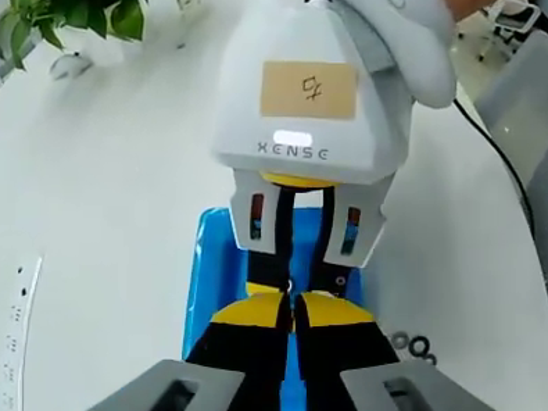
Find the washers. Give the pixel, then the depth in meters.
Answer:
(412, 347), 0.208 meters

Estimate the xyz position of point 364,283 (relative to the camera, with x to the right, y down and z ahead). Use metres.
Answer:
(0.078, 0.071, 0.244)

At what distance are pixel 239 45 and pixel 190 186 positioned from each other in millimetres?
248

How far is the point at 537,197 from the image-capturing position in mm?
273

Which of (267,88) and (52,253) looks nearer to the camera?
(267,88)

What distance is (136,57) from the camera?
47.7 centimetres

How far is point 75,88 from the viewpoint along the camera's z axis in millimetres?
456

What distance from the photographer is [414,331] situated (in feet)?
0.71

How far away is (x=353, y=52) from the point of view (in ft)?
0.24

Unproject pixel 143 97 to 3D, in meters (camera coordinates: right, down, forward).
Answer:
(-0.207, -0.160, 0.404)

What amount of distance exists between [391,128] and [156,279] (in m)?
0.25

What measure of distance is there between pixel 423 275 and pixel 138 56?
592 millimetres

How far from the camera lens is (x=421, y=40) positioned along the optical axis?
6.4 centimetres

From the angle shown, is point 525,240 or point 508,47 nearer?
point 525,240

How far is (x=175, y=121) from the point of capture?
14.52 inches

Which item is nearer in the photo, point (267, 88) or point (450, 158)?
point (267, 88)

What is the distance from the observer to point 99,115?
39.7 centimetres

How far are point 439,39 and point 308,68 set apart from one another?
4.0 centimetres
